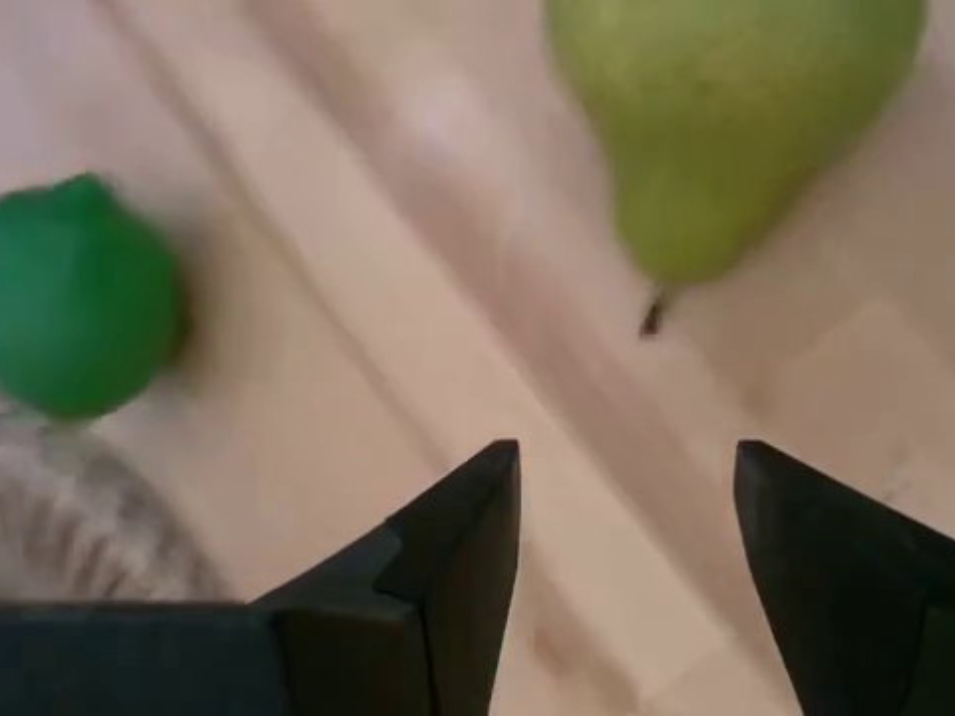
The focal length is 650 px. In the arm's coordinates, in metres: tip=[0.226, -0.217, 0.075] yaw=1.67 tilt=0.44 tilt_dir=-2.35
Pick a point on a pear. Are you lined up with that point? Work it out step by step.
Pear: pixel (733, 120)
Spot straight below the gripper: (688, 424)
Error right in the picture ≈ 0.017 m
Error up in the picture ≈ 0.069 m
Picture right, in the arm's axes = (cos(yaw), sin(yaw)) = (cos(1.67), sin(1.67)) = (-0.099, 0.995)
Picture up, in the arm's axes = (-sin(yaw), cos(yaw)) = (-0.995, -0.099)
Move = error right × picture right + error up × picture up = 0.017 × (-0.099, 0.995) + 0.069 × (-0.995, -0.099) = (-0.070, 0.010) m
Target = tip + move = (0.226, -0.217) + (-0.070, 0.010) = (0.156, -0.207) m
Length of the move = √((-0.070)² + 0.010²) = 0.071 m
Lined up (within 0.02 m)? 0.071 ≥ 0.02, so no
